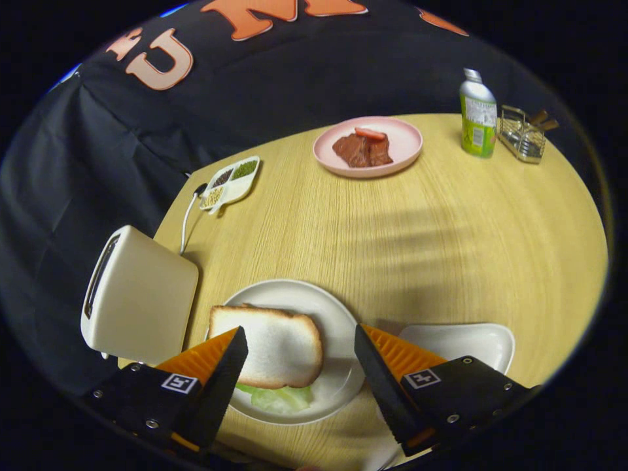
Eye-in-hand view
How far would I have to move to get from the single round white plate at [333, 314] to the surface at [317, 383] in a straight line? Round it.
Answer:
9 centimeters
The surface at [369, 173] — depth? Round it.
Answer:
30 centimeters
